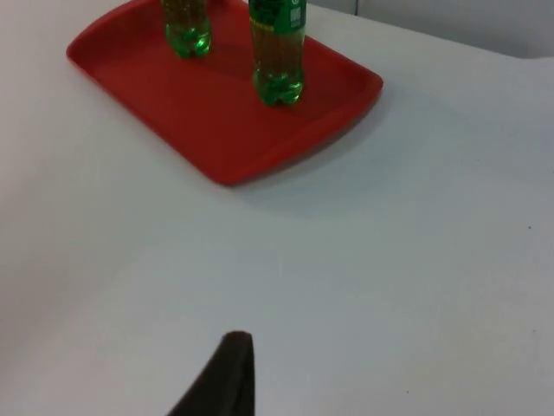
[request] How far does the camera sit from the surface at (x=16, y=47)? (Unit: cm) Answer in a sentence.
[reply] The surface at (x=16, y=47) sits 73.7 cm from the camera.
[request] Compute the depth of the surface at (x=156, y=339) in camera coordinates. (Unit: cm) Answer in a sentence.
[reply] Seen from the camera, the surface at (x=156, y=339) lies at a depth of 43.1 cm.
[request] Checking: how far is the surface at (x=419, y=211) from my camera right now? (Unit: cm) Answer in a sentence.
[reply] The surface at (x=419, y=211) is at a depth of 51.4 cm.
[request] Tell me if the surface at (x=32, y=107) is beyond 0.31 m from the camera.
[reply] Yes
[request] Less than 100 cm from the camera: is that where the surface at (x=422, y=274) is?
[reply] Yes
